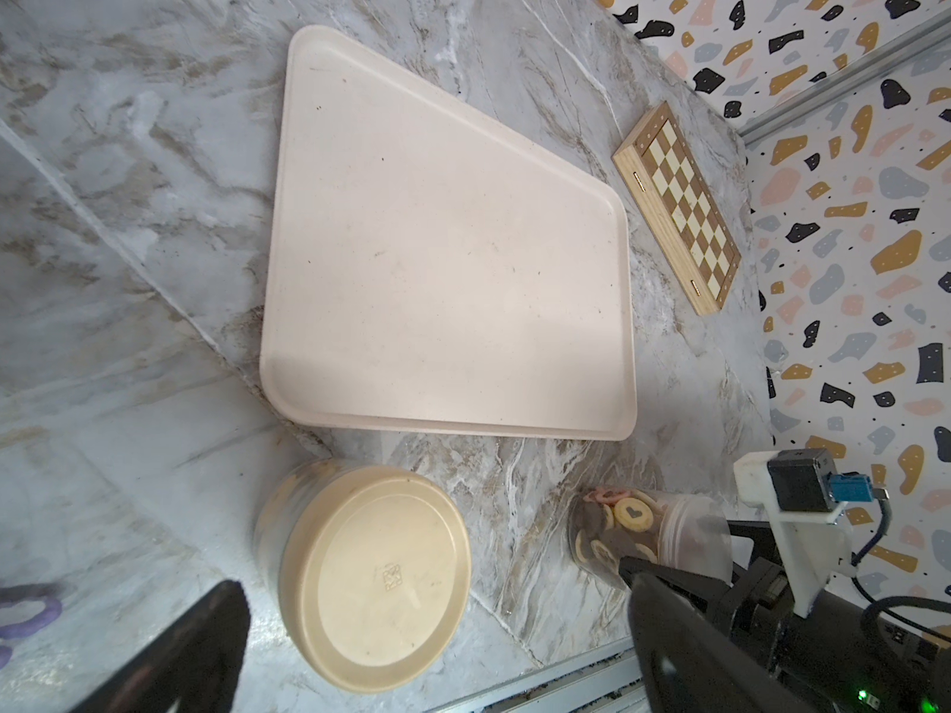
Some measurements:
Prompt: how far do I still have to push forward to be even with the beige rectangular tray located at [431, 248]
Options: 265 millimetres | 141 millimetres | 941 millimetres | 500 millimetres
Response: 265 millimetres

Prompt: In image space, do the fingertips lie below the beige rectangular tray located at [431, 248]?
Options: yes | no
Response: yes

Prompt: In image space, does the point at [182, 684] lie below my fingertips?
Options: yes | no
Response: yes

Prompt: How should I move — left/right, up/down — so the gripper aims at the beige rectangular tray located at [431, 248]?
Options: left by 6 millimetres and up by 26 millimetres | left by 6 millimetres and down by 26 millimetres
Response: left by 6 millimetres and up by 26 millimetres

